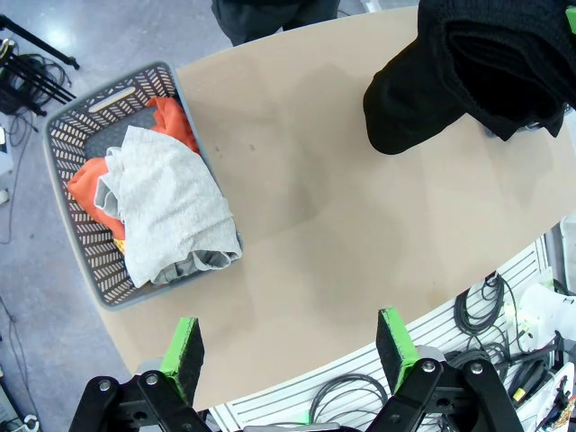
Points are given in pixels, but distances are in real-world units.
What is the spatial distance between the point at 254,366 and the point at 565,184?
0.868 meters

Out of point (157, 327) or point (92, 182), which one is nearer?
point (92, 182)

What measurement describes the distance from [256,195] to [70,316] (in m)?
1.415

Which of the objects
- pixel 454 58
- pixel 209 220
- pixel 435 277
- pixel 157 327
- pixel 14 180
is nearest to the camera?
pixel 454 58

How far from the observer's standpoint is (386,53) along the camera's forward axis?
0.561m

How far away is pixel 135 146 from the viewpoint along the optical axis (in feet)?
1.168

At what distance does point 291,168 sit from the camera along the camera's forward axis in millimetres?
544

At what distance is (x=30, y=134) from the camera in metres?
1.296

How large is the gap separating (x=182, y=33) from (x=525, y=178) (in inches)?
61.08

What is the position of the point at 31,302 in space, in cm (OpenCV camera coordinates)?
(-136.2, 45.2, 130.8)

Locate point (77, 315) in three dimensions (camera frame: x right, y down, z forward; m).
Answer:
(-1.042, 0.487, 1.341)

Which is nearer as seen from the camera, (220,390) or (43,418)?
(220,390)

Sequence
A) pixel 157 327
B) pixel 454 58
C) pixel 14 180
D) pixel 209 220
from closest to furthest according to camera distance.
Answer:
1. pixel 454 58
2. pixel 209 220
3. pixel 157 327
4. pixel 14 180

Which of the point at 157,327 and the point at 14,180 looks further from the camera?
the point at 14,180

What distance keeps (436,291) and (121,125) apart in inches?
26.03

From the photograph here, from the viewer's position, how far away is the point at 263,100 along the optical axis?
538 mm

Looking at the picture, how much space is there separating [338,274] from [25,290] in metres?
1.686

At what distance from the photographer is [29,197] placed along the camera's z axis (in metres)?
1.304

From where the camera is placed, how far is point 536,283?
76.5cm

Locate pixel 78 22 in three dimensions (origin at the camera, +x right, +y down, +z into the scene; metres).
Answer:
(-1.160, -1.095, 1.308)

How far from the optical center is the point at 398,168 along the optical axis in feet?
1.852

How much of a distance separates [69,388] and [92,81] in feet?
5.388

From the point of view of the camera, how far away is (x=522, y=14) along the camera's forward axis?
0.145 metres
